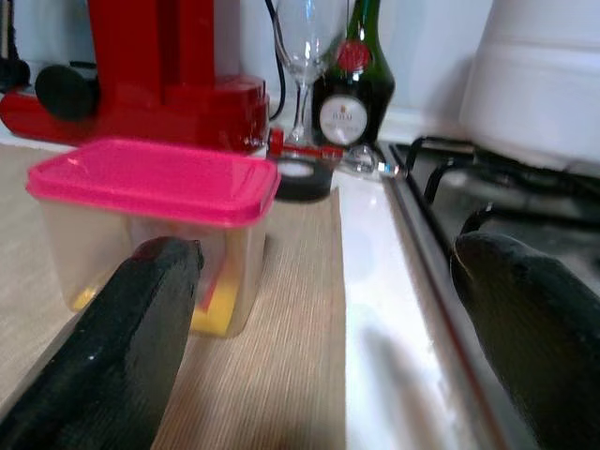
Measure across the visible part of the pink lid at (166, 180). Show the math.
Physical size ≈ 9.3 cm
Endpoints: (40, 163), (273, 196)
Size in the image = √((273 − 40)² + (196 − 163)²) = 235 px
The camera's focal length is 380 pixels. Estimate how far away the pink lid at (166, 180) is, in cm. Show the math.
Distance from the camera = focal length × physical size / size in the image = 380 × 9.3 / 235 = 15.0 cm
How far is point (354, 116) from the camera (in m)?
0.432
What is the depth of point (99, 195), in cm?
13.4
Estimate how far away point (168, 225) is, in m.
0.143
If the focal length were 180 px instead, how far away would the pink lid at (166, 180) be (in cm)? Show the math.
Distance from the camera = focal length × physical size / size in the image = 180 × 9.3 / 235 = 7.1 cm
